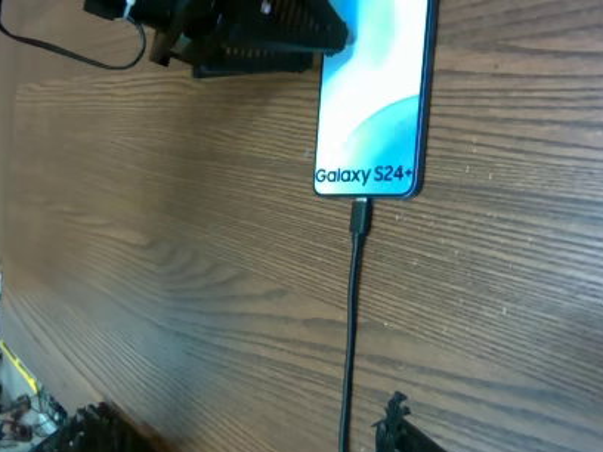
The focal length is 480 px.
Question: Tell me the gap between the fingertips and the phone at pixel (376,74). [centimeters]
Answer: I estimate 25.5 centimeters.

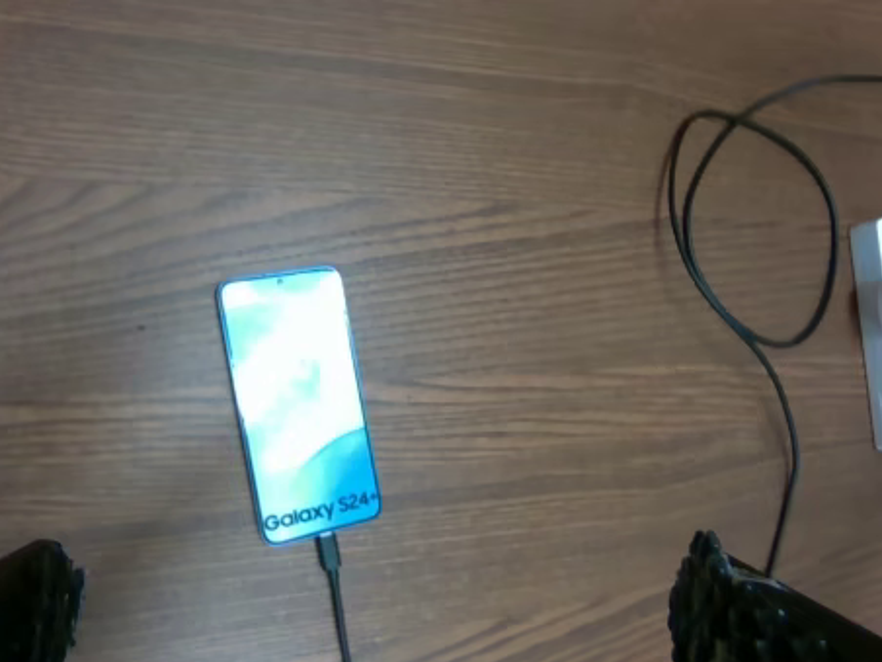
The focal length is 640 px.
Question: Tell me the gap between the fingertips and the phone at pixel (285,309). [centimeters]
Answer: I estimate 29.7 centimeters.

